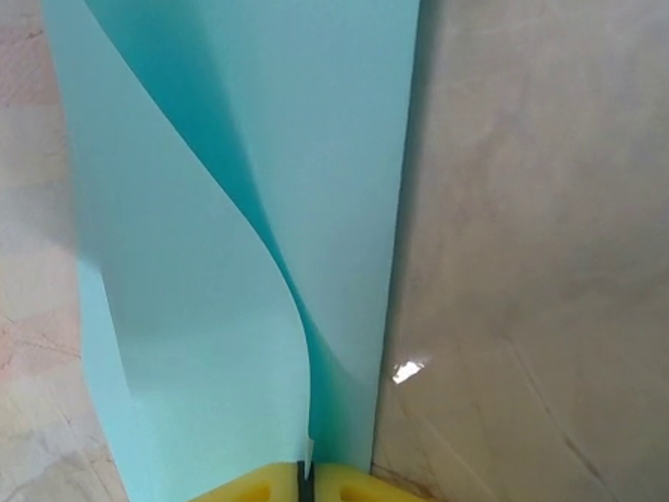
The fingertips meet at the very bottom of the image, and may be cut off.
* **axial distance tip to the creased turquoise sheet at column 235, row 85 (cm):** 2.0
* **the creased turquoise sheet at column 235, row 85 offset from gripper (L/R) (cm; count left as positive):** 1.1
